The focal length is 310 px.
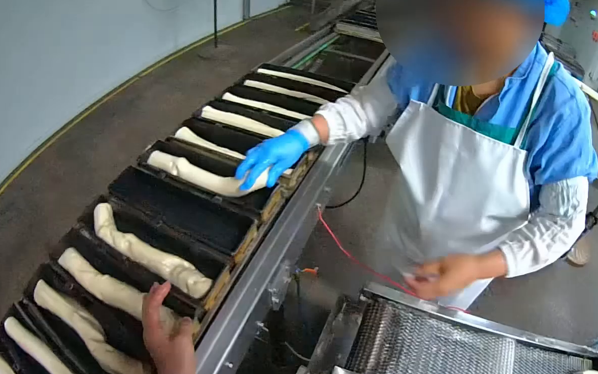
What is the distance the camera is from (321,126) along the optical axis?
678mm

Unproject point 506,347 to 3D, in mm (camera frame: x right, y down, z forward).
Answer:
(447, 353, 499)

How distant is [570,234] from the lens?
15.47 inches

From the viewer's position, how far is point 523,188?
1.505ft

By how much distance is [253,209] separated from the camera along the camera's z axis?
62.2 centimetres

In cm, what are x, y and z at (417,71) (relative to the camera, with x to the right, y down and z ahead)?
(25.1, -25.3, 60.3)

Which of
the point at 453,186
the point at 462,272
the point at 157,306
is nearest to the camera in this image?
the point at 157,306

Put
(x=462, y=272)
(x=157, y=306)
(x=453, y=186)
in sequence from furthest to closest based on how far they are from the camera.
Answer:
(x=453, y=186) > (x=462, y=272) > (x=157, y=306)

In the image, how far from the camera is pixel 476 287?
77.7cm

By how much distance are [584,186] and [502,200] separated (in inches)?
6.85

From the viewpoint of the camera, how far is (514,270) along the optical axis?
0.42 metres

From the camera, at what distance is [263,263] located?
23.27 inches

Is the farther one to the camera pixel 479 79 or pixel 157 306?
pixel 479 79

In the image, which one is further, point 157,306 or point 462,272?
point 462,272

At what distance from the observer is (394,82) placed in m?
0.59

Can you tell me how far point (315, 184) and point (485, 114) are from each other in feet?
1.40

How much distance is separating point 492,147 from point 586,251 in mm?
2174

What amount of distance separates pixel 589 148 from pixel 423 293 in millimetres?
406

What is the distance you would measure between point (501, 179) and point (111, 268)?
2.465 ft

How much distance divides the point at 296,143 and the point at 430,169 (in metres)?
0.28

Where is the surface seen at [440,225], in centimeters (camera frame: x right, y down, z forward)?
(29.1, 7.8, 59.1)

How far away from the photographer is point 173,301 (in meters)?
0.48
